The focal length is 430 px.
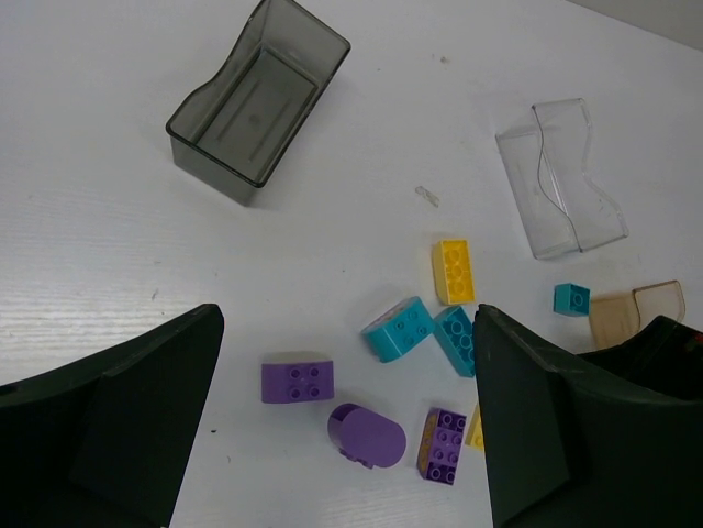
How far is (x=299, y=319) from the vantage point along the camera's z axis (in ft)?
1.25

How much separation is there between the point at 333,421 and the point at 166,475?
27.3 centimetres

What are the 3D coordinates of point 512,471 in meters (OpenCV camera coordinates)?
(0.040, 0.050, 0.105)

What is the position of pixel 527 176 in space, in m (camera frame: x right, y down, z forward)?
(0.208, -0.108, 0.508)

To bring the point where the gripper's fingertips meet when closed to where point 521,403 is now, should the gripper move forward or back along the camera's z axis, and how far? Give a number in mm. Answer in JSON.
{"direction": "back", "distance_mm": 50}

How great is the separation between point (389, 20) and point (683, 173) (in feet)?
1.61

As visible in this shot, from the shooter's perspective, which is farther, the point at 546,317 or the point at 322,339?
the point at 546,317

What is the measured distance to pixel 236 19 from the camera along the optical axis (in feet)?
1.32

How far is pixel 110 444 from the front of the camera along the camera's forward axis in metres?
0.08

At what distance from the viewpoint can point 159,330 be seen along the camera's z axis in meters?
0.12

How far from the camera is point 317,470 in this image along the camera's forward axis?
366mm

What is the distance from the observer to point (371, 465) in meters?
0.35

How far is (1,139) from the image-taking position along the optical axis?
12.54 inches

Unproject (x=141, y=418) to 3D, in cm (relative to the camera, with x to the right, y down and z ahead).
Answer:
(-4.6, 3.3, 9.3)

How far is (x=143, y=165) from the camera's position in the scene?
1.156ft

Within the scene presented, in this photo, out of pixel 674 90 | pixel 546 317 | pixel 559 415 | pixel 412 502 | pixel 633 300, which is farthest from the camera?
pixel 674 90

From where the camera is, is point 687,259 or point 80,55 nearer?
point 80,55

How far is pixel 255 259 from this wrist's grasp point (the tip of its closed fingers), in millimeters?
239

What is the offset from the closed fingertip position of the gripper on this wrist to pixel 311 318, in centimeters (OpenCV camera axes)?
(-3.0, 2.8, 23.5)

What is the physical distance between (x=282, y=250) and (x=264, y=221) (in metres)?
0.03

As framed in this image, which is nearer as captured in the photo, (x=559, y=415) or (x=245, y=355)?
(x=559, y=415)

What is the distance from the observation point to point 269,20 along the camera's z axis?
0.38 m

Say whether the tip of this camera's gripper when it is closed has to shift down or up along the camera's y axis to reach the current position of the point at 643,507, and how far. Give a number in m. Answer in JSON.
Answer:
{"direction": "down", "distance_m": 0.018}

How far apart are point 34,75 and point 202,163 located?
0.496 ft

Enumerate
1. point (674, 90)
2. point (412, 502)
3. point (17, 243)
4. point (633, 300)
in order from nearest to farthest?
point (17, 243) < point (412, 502) < point (633, 300) < point (674, 90)

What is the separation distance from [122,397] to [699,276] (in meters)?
0.74

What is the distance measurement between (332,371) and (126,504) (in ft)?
0.94
